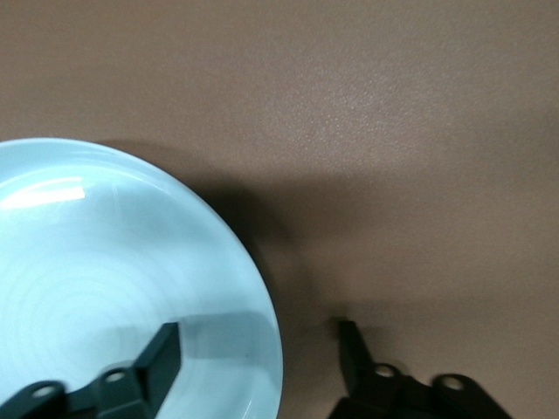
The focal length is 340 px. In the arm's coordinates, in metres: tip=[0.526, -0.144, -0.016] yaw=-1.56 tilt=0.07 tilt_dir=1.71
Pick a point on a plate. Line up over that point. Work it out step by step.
Plate: pixel (115, 252)
Where the gripper would land: (259, 333)
Offset right in the image ≈ -0.065 m
Offset up in the image ≈ 0.043 m
Image right, in the arm's axes = (cos(yaw), sin(yaw)) = (cos(-1.56), sin(-1.56)) = (0.011, -1.000)
Image up, in the arm's axes = (-sin(yaw), cos(yaw)) = (1.000, 0.011)
Move = offset right * image right + offset up * image up = -0.065 * (0.011, -1.000) + 0.043 * (1.000, 0.011) = (0.042, 0.065) m
New position = tip + move = (0.526, -0.144) + (0.042, 0.065) = (0.568, -0.079) m
Length of the move = sqrt(0.042^2 + 0.065^2) = 0.077 m
Lined up before moving (within 0.02 m)? 0.077 >= 0.02, so no
